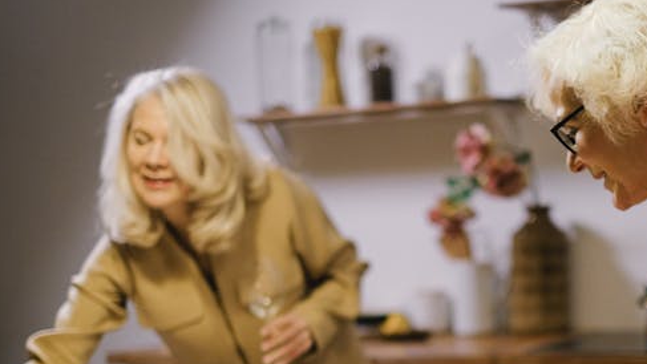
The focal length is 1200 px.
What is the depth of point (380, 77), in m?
3.97
